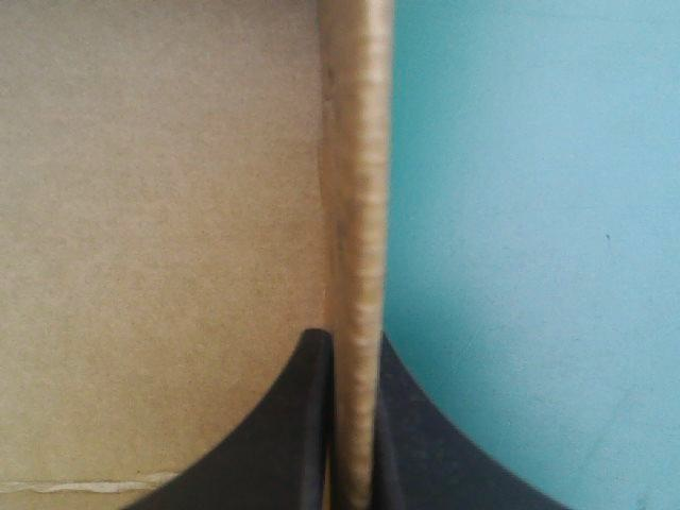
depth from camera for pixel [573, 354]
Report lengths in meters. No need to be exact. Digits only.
0.30
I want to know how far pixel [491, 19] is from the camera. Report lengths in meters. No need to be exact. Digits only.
0.39
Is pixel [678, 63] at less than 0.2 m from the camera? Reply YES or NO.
NO
